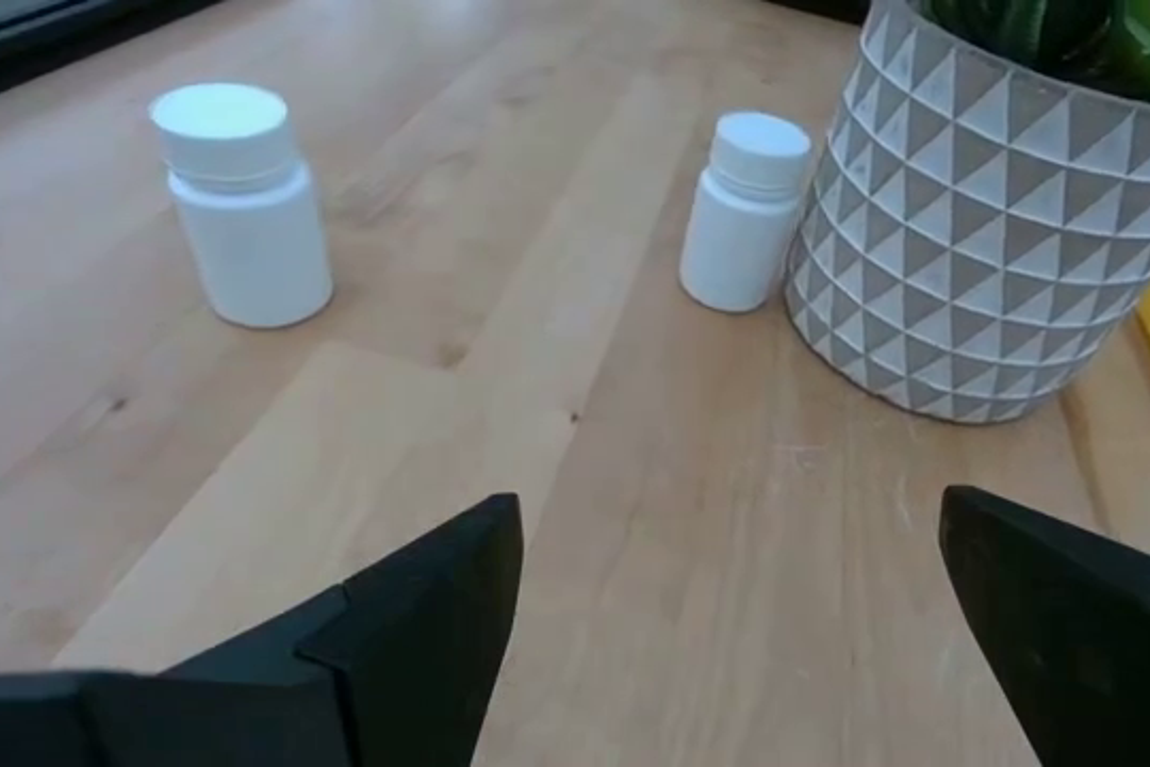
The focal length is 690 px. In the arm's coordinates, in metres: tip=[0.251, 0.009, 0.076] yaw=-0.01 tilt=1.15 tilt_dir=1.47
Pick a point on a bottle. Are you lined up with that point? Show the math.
Bottle: at (239, 180)
Where the gripper would land, going straight down: (634, 716)
Gap right in the picture ≈ -0.132 m
Gap up in the picture ≈ 0.123 m
Picture right, in the arm's axes = (cos(yaw), sin(yaw)) = (cos(-0.01), sin(-0.01)) = (1.000, -0.010)
Picture up, in the arm's axes = (-sin(yaw), cos(yaw)) = (0.010, 1.000)
Move = gap right × picture right + gap up × picture up = -0.132 × (1.000, -0.010) + 0.123 × (0.010, 1.000) = (-0.131, 0.124) m
Target = tip + move = (0.251, 0.009) + (-0.131, 0.124) = (0.120, 0.133) m
Distance to move = √((-0.131)² + 0.124²) = 0.180 m
Lined up (within 0.02 m)? 0.180 ≥ 0.02, so no
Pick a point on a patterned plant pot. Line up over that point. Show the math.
Patterned plant pot: at (1014, 190)
Where the gripper would land, going straight down: (634, 716)
Gap right in the picture ≈ 0.093 m
Gap up in the picture ≈ 0.121 m
Picture right, in the arm's axes = (cos(yaw), sin(yaw)) = (cos(-0.01), sin(-0.01)) = (1.000, -0.010)
Picture up, in the arm's axes = (-sin(yaw), cos(yaw)) = (0.010, 1.000)
Move = gap right × picture right + gap up × picture up = 0.093 × (1.000, -0.010) + 0.121 × (0.010, 1.000) = (0.094, 0.120) m
Target = tip + move = (0.251, 0.009) + (0.094, 0.120) = (0.345, 0.129) m
Distance to move = √(0.094² + 0.120²) = 0.152 m
Lined up already (within 0.02 m)? 0.152 ≥ 0.02, so no
